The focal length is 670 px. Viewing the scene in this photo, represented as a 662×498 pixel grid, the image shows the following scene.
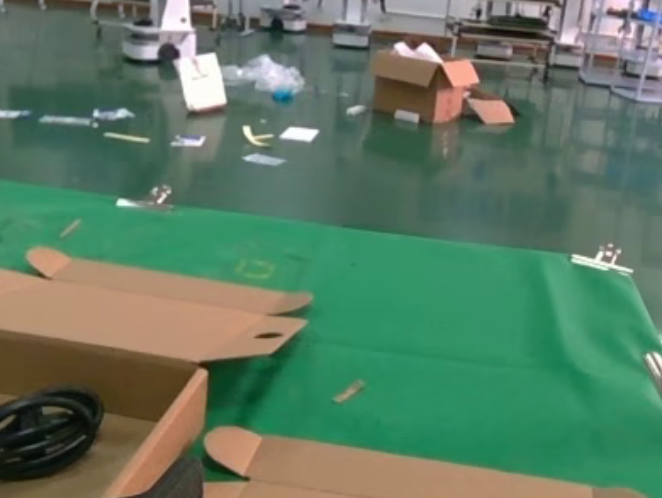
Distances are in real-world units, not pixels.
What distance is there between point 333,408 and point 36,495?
212 mm

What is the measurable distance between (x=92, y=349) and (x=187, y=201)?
254.2 centimetres

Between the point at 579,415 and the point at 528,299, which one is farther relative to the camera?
the point at 528,299

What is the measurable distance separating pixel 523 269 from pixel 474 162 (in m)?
3.148

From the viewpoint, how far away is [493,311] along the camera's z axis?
0.710 m

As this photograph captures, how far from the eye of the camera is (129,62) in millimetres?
5581

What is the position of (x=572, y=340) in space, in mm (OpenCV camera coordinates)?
(242, 92, 654)

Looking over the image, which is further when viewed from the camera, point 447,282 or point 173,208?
point 173,208

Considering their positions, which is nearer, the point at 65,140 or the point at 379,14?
the point at 65,140

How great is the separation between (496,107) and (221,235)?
167.55 inches

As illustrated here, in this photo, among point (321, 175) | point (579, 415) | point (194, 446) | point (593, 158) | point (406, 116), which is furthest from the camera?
point (406, 116)

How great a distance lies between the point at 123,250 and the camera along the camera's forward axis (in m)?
0.789

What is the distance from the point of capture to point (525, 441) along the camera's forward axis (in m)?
0.519

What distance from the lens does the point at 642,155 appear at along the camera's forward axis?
166.45 inches

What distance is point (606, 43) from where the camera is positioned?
6200 mm

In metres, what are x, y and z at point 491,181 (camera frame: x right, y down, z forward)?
(0.883, -0.373, 3.583)

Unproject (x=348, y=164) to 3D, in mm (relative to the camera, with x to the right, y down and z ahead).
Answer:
(102, -469, 3653)

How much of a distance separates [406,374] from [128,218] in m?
0.456

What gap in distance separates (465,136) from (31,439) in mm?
4116

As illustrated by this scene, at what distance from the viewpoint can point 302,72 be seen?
5716mm

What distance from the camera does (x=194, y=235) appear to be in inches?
33.13

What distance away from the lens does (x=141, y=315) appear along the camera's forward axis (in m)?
0.613

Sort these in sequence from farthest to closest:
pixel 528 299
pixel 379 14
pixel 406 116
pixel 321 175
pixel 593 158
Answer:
pixel 379 14 → pixel 406 116 → pixel 593 158 → pixel 321 175 → pixel 528 299
